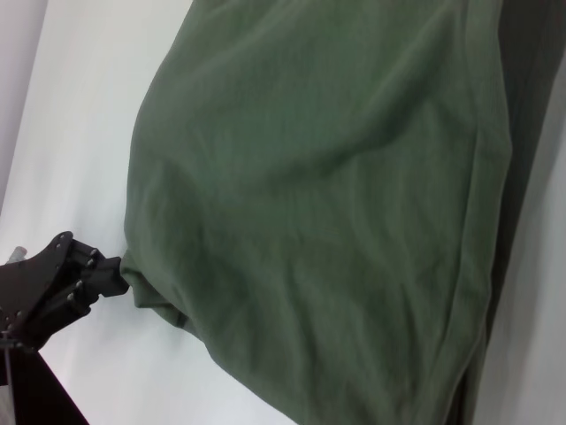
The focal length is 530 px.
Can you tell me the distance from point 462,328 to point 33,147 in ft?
1.993

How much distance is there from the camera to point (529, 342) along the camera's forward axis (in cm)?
20.0

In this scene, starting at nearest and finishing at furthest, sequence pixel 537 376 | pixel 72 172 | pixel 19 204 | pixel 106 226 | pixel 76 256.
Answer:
pixel 537 376
pixel 76 256
pixel 106 226
pixel 72 172
pixel 19 204

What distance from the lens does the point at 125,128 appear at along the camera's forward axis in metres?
0.482

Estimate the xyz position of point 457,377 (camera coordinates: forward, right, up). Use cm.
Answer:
(20.9, 6.5, -6.3)

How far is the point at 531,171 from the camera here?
0.209 m

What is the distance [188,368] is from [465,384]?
0.202m

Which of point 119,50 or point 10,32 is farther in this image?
point 10,32

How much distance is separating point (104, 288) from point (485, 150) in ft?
0.949

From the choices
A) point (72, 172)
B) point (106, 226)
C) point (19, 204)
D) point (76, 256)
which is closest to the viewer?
point (76, 256)

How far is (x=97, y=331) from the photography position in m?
0.467

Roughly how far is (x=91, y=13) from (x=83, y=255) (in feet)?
0.996

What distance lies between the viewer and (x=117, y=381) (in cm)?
43.0

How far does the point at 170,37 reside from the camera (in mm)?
441

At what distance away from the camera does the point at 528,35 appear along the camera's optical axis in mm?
218

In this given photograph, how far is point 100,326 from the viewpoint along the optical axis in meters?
0.464

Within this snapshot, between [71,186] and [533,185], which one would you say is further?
[71,186]

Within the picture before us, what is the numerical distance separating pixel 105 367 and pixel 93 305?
61mm

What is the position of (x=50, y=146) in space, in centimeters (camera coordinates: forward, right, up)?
(61.8, -27.2, 7.8)

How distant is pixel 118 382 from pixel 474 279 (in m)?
0.322

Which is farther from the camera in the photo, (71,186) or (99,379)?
(71,186)

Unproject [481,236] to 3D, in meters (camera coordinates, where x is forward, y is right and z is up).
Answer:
(0.206, 0.074, -0.008)

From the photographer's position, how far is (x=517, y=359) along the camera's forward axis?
202 millimetres
